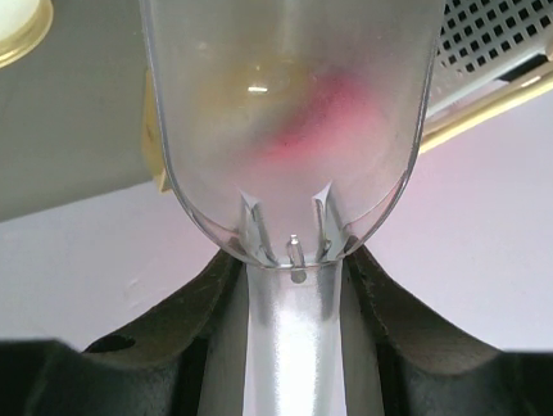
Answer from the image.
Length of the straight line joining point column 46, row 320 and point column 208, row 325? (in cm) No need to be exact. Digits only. 55
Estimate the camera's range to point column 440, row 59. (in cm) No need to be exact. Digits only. 39
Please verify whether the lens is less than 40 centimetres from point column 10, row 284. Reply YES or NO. NO.
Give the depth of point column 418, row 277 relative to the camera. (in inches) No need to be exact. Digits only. 29
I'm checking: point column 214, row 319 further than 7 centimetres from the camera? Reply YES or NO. YES.
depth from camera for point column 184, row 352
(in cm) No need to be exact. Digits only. 7
